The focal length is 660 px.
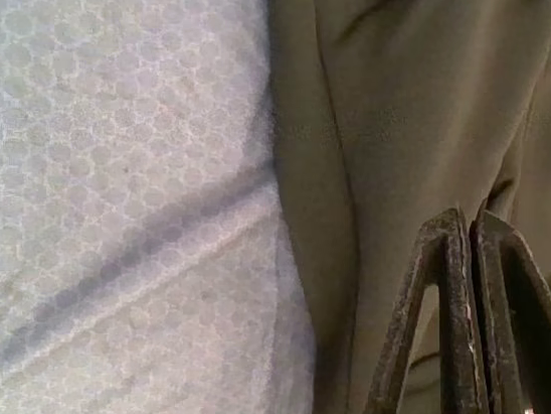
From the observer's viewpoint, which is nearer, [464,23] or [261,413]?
[464,23]

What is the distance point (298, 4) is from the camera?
0.228m

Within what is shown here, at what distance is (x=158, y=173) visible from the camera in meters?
0.236

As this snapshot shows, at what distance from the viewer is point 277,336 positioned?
28.4cm

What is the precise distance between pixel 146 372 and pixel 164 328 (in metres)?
0.021

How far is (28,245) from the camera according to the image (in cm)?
22.3

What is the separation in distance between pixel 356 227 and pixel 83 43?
0.105 m

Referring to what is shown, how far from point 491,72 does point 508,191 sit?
0.066 meters

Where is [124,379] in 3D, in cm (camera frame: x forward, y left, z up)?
(26.1, 5.7, -6.6)

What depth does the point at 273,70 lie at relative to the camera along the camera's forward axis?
9.42 inches

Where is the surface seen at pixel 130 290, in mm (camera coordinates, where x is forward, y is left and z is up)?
(238, 49, -29)

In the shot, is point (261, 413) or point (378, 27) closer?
point (378, 27)

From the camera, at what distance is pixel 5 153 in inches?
8.44

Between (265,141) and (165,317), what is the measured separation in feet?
0.248

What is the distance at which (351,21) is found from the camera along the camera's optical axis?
0.751ft

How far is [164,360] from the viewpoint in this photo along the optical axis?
26.4 centimetres

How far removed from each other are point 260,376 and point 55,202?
0.388 feet

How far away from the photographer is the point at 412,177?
0.748ft

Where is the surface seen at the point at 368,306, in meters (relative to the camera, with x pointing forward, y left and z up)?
(0.235, -0.033, -0.036)

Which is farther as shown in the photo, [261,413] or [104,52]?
[261,413]

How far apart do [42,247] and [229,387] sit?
10.5cm
